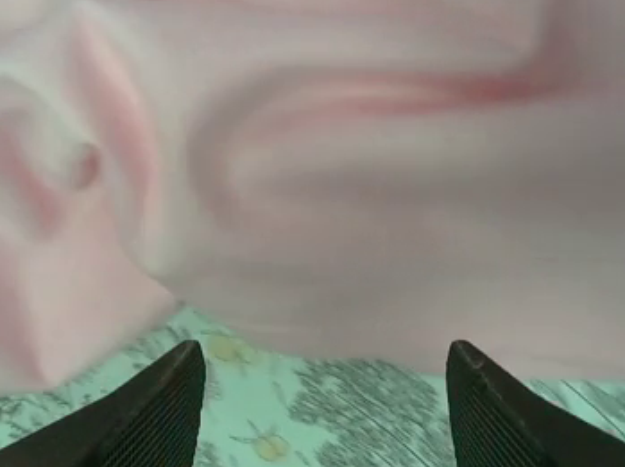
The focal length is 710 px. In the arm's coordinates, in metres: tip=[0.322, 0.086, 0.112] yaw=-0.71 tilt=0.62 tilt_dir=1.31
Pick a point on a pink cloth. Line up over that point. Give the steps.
Pink cloth: at (355, 92)
Spot straight below the gripper: (411, 237)
Offset right in the image ~ -0.012 m
Offset up in the image ~ 0.049 m
Image right, in the arm's axes = (cos(yaw), sin(yaw)) = (cos(-0.71), sin(-0.71)) = (0.758, -0.652)
Image up, in the arm's axes = (-sin(yaw), cos(yaw)) = (0.652, 0.758)
Move = offset right * image right + offset up * image up = -0.012 * (0.758, -0.652) + 0.049 * (0.652, 0.758) = (0.023, 0.045) m
Target = tip + move = (0.322, 0.086) + (0.023, 0.045) = (0.345, 0.131) m
Length of the move = sqrt(0.023**2 + 0.045**2) = 0.051 m
Lined up before the move (within 0.02 m)? 0.051 >= 0.02, so no
